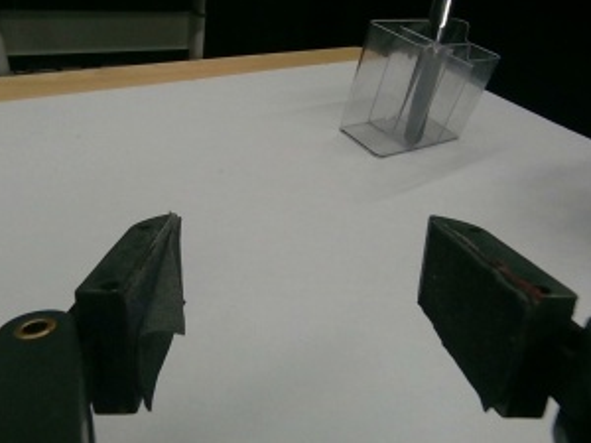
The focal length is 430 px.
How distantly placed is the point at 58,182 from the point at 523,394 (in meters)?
0.289

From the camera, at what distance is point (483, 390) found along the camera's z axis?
0.081 m

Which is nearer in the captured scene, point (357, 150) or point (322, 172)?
point (322, 172)

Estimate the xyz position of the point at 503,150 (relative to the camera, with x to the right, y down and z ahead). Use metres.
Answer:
(0.217, -0.074, 0.468)

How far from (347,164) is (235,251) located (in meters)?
0.155

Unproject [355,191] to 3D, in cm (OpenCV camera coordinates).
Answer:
(4.7, -2.3, 34.6)

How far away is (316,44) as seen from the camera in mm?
1496

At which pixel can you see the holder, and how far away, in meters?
[418,91], 0.365 meters

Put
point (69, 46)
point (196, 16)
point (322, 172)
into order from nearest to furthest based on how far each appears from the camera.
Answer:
point (322, 172)
point (69, 46)
point (196, 16)

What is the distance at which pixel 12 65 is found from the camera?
4.849 feet

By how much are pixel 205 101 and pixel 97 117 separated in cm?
10.9

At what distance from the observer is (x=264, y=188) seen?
324mm

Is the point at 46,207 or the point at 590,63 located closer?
the point at 46,207

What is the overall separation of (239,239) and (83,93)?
0.234m

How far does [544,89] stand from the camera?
72.8 centimetres

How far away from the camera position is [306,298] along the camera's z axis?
246 millimetres

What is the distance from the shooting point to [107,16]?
1.497m

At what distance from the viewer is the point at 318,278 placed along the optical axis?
0.261 metres
